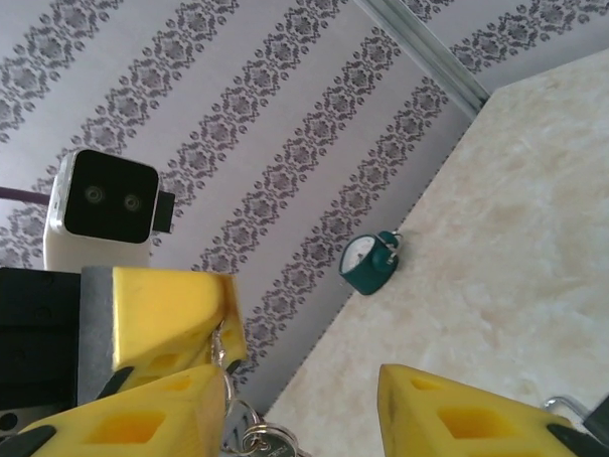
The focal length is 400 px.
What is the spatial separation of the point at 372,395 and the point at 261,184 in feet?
1.288

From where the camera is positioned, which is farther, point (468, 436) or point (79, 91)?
point (79, 91)

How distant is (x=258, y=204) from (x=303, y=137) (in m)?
0.146

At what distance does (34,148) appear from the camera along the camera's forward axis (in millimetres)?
599

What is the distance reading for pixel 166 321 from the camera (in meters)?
0.124

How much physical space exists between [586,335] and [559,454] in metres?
0.320

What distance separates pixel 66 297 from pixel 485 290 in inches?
15.73

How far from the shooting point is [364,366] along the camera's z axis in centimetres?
51.9

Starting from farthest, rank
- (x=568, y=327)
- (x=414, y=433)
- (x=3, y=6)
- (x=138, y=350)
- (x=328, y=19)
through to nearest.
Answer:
(x=328, y=19) → (x=3, y=6) → (x=568, y=327) → (x=138, y=350) → (x=414, y=433)

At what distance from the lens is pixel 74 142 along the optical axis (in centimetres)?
61.4

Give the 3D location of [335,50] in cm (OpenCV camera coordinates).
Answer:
(5.6, -32.1, 71.7)

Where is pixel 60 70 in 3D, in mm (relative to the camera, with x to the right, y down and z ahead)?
(-375, -243, 602)

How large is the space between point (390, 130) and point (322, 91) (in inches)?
5.87

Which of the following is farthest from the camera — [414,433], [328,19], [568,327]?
[328,19]

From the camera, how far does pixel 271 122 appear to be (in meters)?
0.697

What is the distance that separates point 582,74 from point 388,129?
1.014 feet

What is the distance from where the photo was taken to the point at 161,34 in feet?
2.092

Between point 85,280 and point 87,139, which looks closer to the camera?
point 85,280

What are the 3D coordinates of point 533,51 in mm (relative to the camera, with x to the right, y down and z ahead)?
(357, -276, 621)

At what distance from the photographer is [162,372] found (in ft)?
0.426

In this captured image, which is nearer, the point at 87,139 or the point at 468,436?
the point at 468,436

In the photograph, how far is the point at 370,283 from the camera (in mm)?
606

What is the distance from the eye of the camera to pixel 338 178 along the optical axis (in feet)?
2.418
